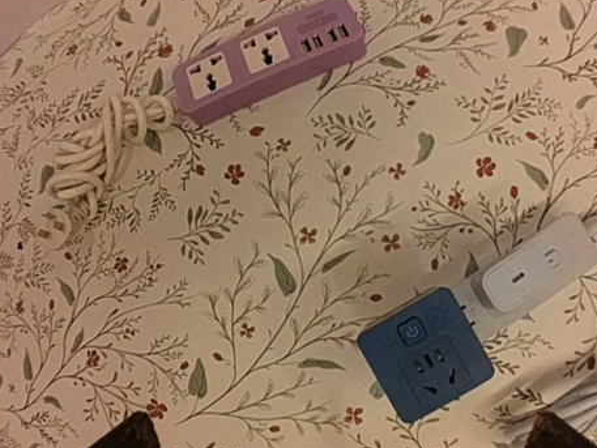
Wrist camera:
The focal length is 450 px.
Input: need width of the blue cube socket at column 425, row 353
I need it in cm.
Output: about 5.8 centimetres
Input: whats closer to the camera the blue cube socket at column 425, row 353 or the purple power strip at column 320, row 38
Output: the blue cube socket
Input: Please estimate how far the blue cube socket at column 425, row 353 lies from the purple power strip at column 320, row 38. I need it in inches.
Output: about 9.6 inches
